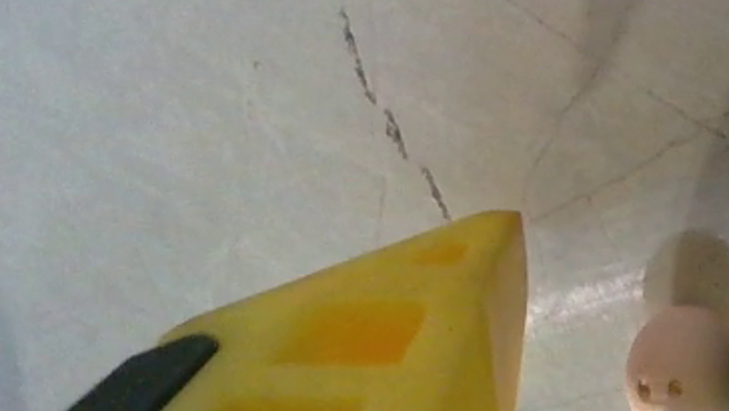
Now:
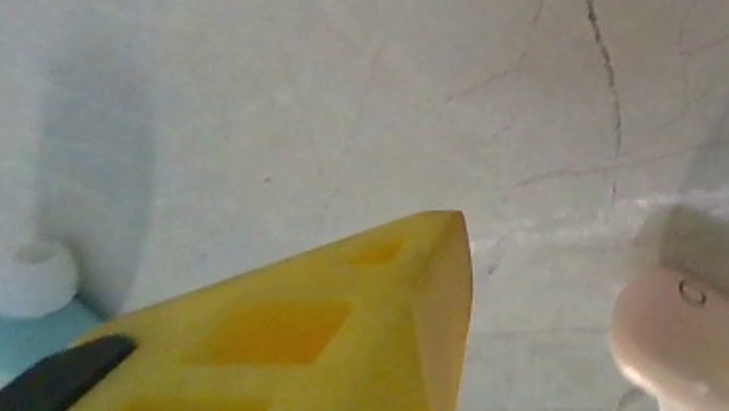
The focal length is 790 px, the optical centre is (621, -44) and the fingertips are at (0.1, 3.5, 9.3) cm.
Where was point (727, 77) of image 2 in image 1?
[580, 239]
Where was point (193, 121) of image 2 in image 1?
[55, 334]
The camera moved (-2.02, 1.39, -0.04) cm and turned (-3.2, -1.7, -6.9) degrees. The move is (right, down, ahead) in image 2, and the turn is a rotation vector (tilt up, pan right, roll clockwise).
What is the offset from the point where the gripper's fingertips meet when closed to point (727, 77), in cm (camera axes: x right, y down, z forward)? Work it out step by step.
In image 1: (580, 239)
Lens distortion: small
With the camera's turn undone = (580, 239) rotated by (3.2, 1.7, 6.9) degrees = (574, 184)
Parallax in x = 574 - 727 = -153 px
Pixels from centre = 574 - 621 = -47 px
Depth = (focal length * move right - pixels from centre * move ahead) / parallax = (790 * (-2.02) - (-47) * (-0.04)) / (-153) = (-1595.8 - 1.88) / (-153) = -1597.68 / (-153) = 10.4 cm
Right of the camera = (x - centre x) * depth / focal length = (727 - 621) * 10.4 / 790 = 1.4 cm
Down from the camera = (y - centre y) * depth / focal length = (77 - (-44)) * 10.4 / 790 = 1.6 cm
Offset = (right, down, depth) - fingertips = (1.4, 1.6, 10.4) - (0.1, 3.5, 9.3) = (1.3, -1.9, 1.1) cm
Would the fingertips close on that exact spot? no
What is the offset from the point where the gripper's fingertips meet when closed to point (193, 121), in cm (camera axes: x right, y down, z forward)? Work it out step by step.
In image 1: (55, 334)
Lens distortion: small
With the camera's turn undone = (55, 334) rotated by (3.2, 1.7, 6.9) degrees = (65, 208)
Parallax in x = 65 - 193 = -128 px
Pixels from centre = 65 - 621 = -556 px
Depth = (focal length * move right - pixels from centre * move ahead) / parallax = (790 * (-2.02) - (-556) * (-0.04)) / (-128) = (-1595.8 - 22.24) / (-128) = -1618.04 / (-128) = 12.6 cm
Right of the camera = (x - centre x) * depth / focal length = (193 - 621) * 12.6 / 790 = -6.8 cm
Down from the camera = (y - centre y) * depth / focal length = (121 - (-44)) * 12.6 / 790 = 2.6 cm
Offset = (right, down, depth) - fingertips = (-6.8, 2.6, 12.6) - (0.1, 3.5, 9.3) = (-6.9, -0.9, 3.3) cm
Would the fingertips close on that exact spot? no
